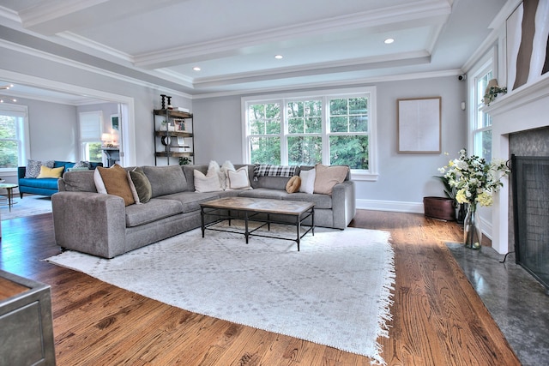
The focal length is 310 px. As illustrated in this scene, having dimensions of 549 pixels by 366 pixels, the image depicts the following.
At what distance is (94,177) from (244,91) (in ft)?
12.3

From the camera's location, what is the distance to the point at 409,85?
17.0ft

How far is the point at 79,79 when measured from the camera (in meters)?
4.49

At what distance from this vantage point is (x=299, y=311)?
2000 mm

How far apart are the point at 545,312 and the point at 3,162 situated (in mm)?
10509

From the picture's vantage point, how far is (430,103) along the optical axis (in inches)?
199

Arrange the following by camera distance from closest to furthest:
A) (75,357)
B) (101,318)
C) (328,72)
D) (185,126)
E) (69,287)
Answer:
(75,357)
(101,318)
(69,287)
(328,72)
(185,126)

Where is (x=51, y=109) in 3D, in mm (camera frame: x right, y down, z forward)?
(-6161, -2042, 8484)

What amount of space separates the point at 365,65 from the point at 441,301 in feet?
12.4

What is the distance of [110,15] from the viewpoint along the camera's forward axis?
2.99 meters

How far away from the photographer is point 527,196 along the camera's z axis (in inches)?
99.1

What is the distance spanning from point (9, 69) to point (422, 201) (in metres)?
6.16

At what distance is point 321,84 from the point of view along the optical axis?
18.7 ft

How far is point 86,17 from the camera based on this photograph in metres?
3.03

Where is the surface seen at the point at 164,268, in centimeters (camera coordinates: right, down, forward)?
(-98, 77, 274)

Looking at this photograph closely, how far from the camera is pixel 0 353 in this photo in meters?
0.83

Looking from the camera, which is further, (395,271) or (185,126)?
(185,126)

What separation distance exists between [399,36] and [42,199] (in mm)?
7879

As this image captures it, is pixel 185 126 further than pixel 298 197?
Yes

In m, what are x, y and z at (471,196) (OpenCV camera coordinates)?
(2.01, 0.14, 3.13)

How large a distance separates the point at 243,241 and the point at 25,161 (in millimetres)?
7791

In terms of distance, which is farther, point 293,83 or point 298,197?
point 293,83

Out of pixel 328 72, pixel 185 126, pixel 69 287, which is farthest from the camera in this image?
pixel 185 126
